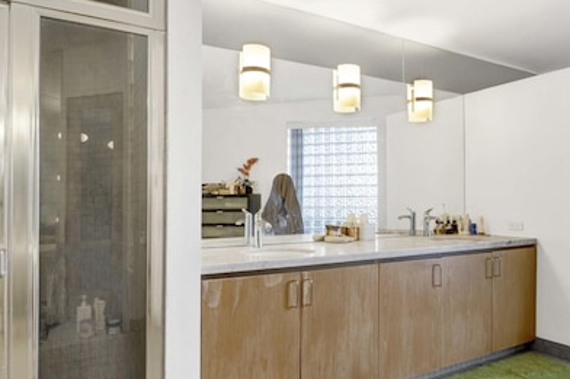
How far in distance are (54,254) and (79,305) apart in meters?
0.23

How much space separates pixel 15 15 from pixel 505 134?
366cm

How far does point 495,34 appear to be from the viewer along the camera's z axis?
3727mm

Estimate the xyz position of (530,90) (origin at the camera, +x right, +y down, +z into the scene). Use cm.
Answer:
(205, -83, 352)

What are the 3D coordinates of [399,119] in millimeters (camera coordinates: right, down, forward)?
(986, -601, 3623)

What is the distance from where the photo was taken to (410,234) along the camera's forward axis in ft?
12.1

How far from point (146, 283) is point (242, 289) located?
19.2 inches

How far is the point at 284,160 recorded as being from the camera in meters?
2.96

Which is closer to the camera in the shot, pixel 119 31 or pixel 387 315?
pixel 119 31

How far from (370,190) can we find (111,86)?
7.32 ft

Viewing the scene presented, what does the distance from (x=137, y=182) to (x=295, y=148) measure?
1.44 metres

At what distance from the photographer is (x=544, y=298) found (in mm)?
3448

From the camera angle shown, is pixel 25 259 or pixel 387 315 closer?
pixel 25 259

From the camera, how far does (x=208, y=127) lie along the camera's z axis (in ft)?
8.46

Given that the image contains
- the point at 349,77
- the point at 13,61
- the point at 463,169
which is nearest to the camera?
the point at 13,61

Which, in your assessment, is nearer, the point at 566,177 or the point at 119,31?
the point at 119,31

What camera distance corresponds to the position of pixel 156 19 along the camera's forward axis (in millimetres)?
1825

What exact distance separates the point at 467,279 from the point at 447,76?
6.46ft

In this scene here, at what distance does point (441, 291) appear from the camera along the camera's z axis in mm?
2904

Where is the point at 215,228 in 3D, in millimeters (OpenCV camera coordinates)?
(-444, 254, 2654)

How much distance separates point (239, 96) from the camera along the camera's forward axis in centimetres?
273

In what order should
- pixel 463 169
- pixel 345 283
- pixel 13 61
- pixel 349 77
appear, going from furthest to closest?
pixel 463 169 > pixel 349 77 > pixel 345 283 > pixel 13 61

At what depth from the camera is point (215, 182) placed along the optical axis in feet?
8.51
